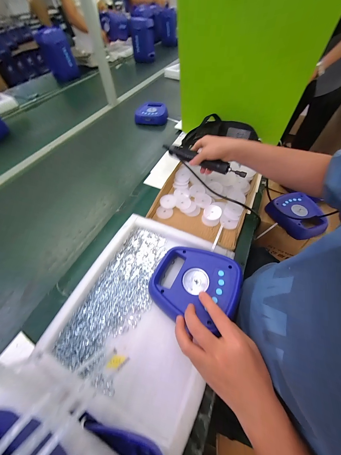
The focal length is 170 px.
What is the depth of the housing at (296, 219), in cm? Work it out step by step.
Opposite edges: (278, 196), (319, 235)
Physical size across the view ~ 20.5 cm
Apparent size = sqrt((319 - 278)**2 + (235 - 196)**2) = 57 px
Distance from the camera = focal length * physical size / apparent size = 170 * 20.5 / 57 = 61.1 cm
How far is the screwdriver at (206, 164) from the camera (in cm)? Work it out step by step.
Opposite edges: (162, 147), (245, 176)
Physical size across the view ~ 26.5 cm
Apparent size = sqrt((245 - 162)**2 + (176 - 147)**2) = 88 px
Distance from the camera = focal length * physical size / apparent size = 170 * 26.5 / 88 = 51.2 cm
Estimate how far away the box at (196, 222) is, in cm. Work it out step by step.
Opposite edges: (164, 182), (246, 214)
Physical size across the view ~ 27.9 cm
Apparent size = sqrt((246 - 164)**2 + (214 - 182)**2) = 88 px
Distance from the camera = focal length * physical size / apparent size = 170 * 27.9 / 88 = 53.9 cm
